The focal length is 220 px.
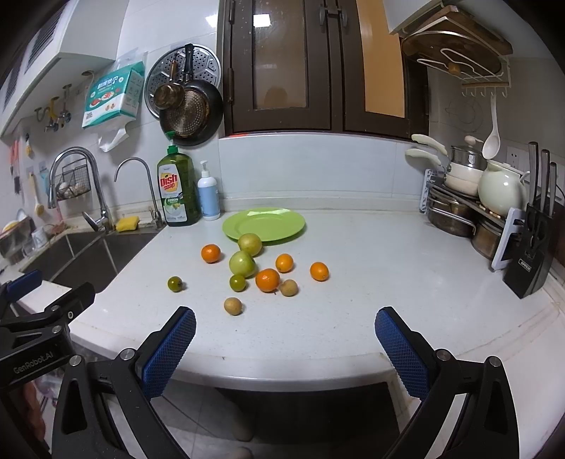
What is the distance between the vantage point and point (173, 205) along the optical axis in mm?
591

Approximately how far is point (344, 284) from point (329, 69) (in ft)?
2.274

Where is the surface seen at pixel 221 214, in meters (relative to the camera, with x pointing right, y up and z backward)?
(-0.215, 0.094, -0.705)

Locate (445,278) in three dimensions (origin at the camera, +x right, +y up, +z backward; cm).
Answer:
(33.8, -7.5, -36.7)

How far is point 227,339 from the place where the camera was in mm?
275

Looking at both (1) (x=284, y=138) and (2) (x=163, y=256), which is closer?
(2) (x=163, y=256)

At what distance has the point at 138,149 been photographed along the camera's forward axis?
2.023 feet

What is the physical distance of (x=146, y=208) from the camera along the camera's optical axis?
2.356 ft

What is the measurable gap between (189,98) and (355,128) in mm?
559

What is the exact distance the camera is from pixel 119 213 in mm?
723

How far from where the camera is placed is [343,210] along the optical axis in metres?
0.712

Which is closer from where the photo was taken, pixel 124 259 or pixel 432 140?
pixel 432 140

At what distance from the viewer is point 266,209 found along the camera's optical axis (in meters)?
0.671

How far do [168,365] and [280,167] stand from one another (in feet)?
2.186

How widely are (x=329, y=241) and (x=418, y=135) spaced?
0.466m

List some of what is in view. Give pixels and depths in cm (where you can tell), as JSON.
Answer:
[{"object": "green apple", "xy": [242, 264], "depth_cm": 37.7}, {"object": "pot rack", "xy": [465, 204], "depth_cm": 46.9}, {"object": "yellow-green fruit", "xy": [249, 244], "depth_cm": 44.1}, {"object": "empty green plate", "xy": [263, 224], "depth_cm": 60.6}, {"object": "knife block", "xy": [533, 254]}]

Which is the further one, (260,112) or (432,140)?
(260,112)

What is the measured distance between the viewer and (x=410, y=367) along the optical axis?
6.9 cm
